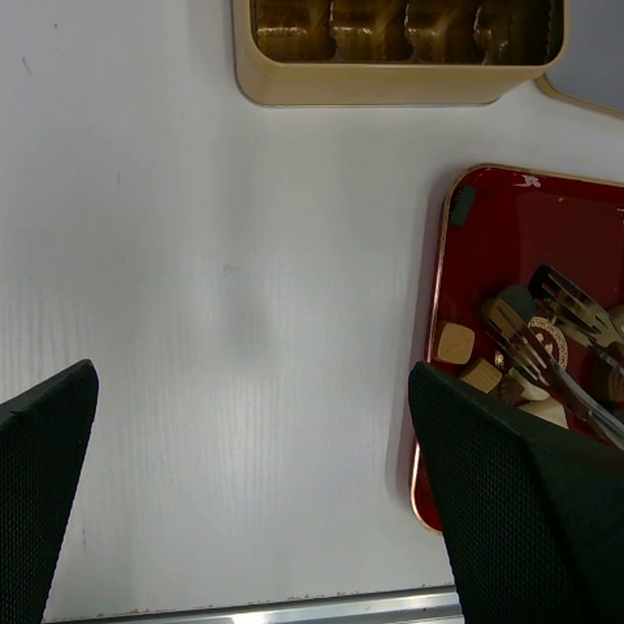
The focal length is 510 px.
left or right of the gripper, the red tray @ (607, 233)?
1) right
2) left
1
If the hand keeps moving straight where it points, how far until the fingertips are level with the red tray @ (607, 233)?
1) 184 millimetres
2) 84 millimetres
1
